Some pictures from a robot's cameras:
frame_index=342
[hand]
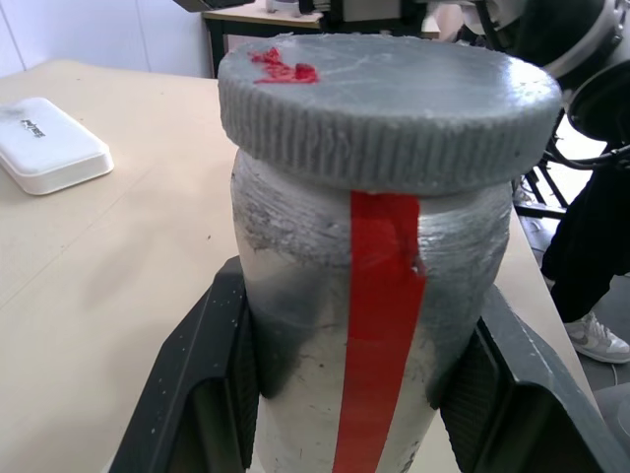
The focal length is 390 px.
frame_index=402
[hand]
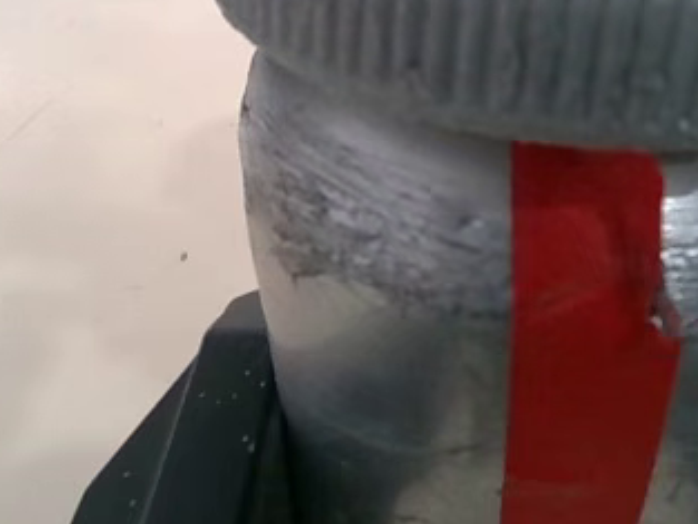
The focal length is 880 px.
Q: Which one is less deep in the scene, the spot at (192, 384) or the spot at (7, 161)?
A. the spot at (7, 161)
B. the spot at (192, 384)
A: B.
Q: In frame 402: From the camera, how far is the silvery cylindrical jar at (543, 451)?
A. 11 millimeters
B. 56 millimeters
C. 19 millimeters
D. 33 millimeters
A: B.
